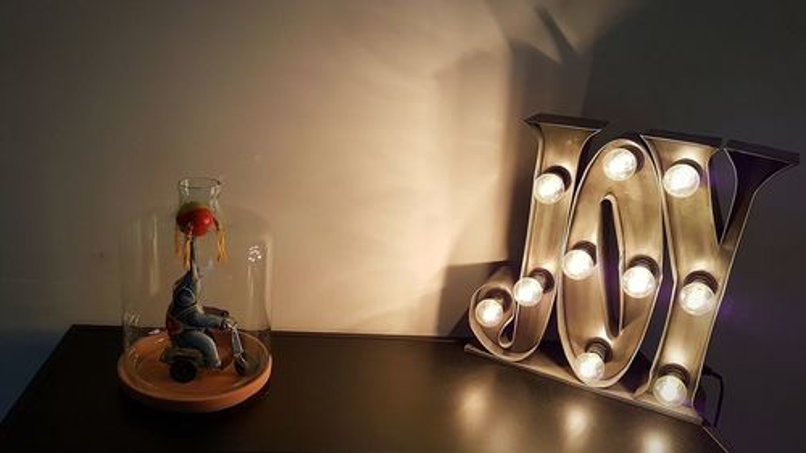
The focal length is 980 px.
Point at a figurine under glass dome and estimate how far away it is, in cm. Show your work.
Pixel: (181, 308)
Endpoints: (191, 410), (200, 178)
Apparent size = sqrt((200 - 191)^2 + (410 - 178)^2) = 232 px
Real size ≈ 27.2 cm
Depth = focal length * real size / apparent size = 980 * 27.2 / 232 = 114.9 cm
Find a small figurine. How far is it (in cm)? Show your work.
Pixel: (197, 316)
Endpoints: (192, 203), (195, 376)
Apparent size = sqrt((195 - 192)^2 + (376 - 203)^2) = 173 px
Real size ≈ 19.1 cm
Depth = focal length * real size / apparent size = 980 * 19.1 / 173 = 108.2 cm
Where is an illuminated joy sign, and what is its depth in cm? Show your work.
Pixel: (631, 244)
Endpoints: (547, 373), (702, 137)
Apparent size = sqrt((702 - 547)^2 + (373 - 137)^2) = 282 px
Real size ≈ 33.3 cm
Depth = focal length * real size / apparent size = 980 * 33.3 / 282 = 115.7 cm
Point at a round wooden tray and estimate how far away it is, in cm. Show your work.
Pixel: (195, 390)
Endpoints: (118, 376), (268, 379)
Apparent size = sqrt((268 - 118)^2 + (379 - 376)^2) = 150 px
Real size ≈ 16.5 cm
Depth = focal length * real size / apparent size = 980 * 16.5 / 150 = 107.8 cm
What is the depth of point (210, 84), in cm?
116.6
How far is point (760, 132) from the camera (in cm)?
130.4
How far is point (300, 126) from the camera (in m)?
1.196
